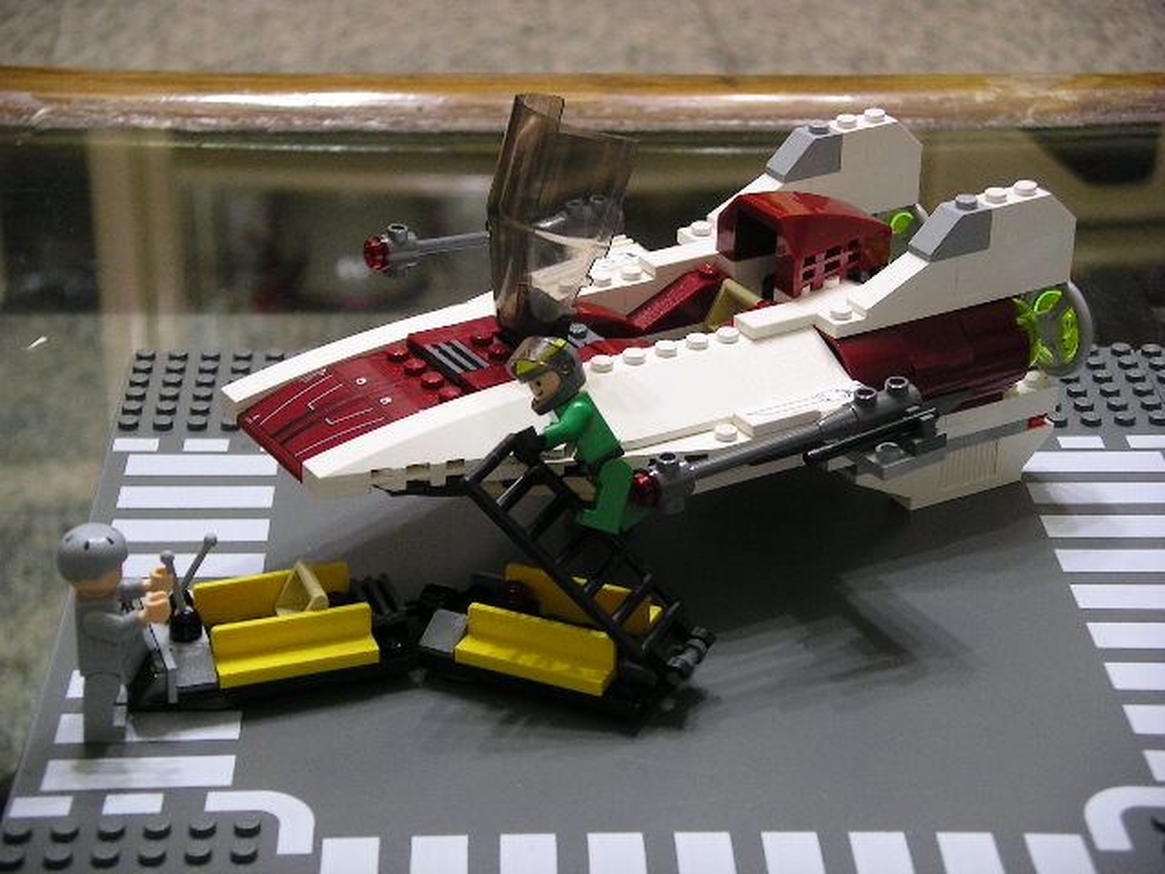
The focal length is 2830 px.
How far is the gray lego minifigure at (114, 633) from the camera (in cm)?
53.5
